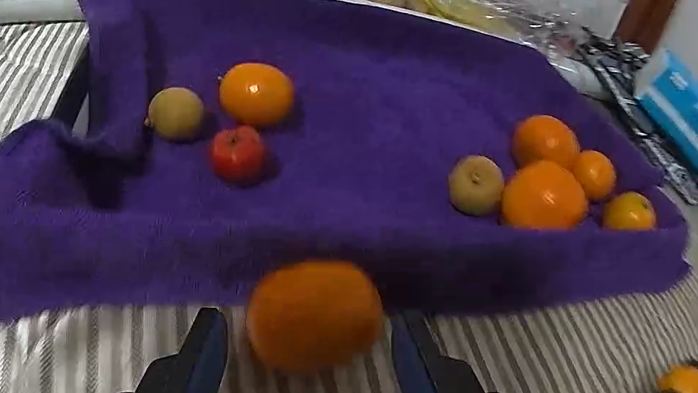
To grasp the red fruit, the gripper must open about 2.4 cm.
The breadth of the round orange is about 4.1 cm.
